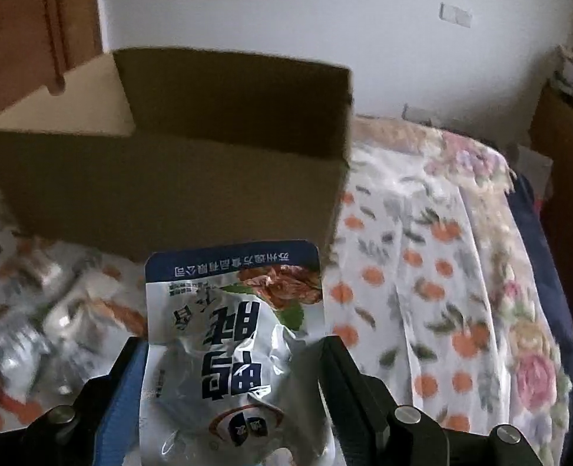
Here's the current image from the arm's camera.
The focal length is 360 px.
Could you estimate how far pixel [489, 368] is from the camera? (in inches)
9.8in
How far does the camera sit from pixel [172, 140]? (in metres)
0.205m
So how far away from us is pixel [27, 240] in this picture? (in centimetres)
29.4cm
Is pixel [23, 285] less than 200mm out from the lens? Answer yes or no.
no
